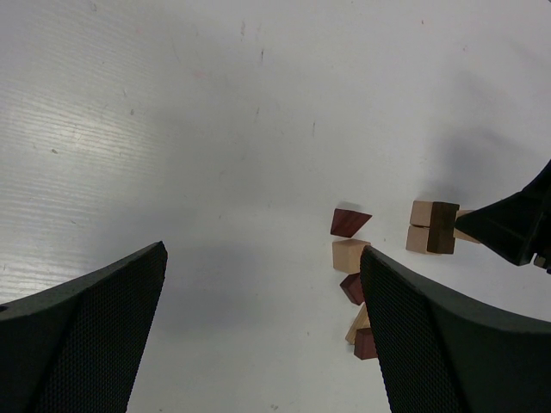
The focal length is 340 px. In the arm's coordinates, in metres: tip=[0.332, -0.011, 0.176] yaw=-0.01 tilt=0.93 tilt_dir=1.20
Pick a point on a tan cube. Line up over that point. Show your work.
Tan cube: at (347, 251)
Spot straight below the gripper: (187, 222)
Gap right in the picture ≈ 0.158 m
Gap up in the picture ≈ -0.030 m
Picture right, in the arm's axes = (cos(yaw), sin(yaw)) = (cos(-0.01), sin(-0.01)) = (1.000, -0.010)
Picture up, in the arm's axes = (-sin(yaw), cos(yaw)) = (0.010, 1.000)
Move = gap right × picture right + gap up × picture up = 0.158 × (1.000, -0.010) + (-0.030) × (0.010, 1.000) = (0.158, -0.032) m
Goal = tip + move = (0.332, -0.011) + (0.158, -0.032) = (0.490, -0.043) m
Length of the move = √(0.158² + (-0.032)²) = 0.161 m
Lined up before the move (within 0.02 m)? 0.161 ≥ 0.02, so no
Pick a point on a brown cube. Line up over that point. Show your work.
Brown cube: at (364, 348)
Spot straight below the gripper: (187, 222)
Gap right in the picture ≈ 0.187 m
Gap up in the picture ≈ -0.139 m
Picture right, in the arm's axes = (cos(yaw), sin(yaw)) = (cos(-0.01), sin(-0.01)) = (1.000, -0.010)
Picture up, in the arm's axes = (-sin(yaw), cos(yaw)) = (0.010, 1.000)
Move = gap right × picture right + gap up × picture up = 0.187 × (1.000, -0.010) + (-0.139) × (0.010, 1.000) = (0.186, -0.141) m
Goal = tip + move = (0.332, -0.011) + (0.186, -0.141) = (0.518, -0.152) m
Length of the move = √(0.186² + (-0.141)²) = 0.233 m
Lined up before the move (within 0.02 m)? 0.233 ≥ 0.02, so no
